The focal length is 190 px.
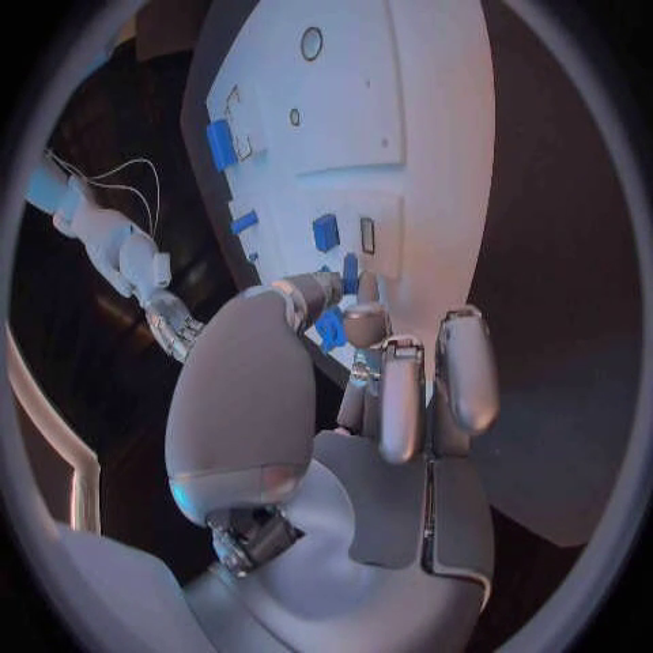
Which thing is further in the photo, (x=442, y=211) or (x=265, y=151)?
(x=265, y=151)

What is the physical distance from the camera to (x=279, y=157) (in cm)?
15.5

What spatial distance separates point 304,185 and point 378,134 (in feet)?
0.297

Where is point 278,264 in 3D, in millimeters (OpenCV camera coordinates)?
(-80, -79, 278)

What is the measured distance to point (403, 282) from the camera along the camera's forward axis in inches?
5.48

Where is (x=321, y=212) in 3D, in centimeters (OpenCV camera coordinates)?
(-0.7, -8.4, 15.6)

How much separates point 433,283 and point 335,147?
0.107m

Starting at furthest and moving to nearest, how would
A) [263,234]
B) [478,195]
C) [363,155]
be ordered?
[263,234], [363,155], [478,195]

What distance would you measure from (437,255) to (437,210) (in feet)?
0.081

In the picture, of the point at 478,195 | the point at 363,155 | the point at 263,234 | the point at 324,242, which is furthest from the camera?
the point at 263,234

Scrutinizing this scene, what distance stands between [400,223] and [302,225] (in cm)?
11.3

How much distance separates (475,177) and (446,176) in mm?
17

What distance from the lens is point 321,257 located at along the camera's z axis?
7.69 inches

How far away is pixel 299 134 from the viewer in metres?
0.121

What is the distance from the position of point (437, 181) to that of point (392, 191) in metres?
0.031

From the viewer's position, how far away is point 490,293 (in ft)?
0.312

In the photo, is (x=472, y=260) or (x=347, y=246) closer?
(x=472, y=260)

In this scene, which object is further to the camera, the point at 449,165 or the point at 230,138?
the point at 230,138

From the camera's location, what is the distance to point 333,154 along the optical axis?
11.3 centimetres

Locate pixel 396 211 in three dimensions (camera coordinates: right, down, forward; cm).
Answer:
(4.5, -6.1, 10.8)

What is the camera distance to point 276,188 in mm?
187

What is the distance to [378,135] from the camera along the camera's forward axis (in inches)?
3.39

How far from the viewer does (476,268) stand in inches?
3.71
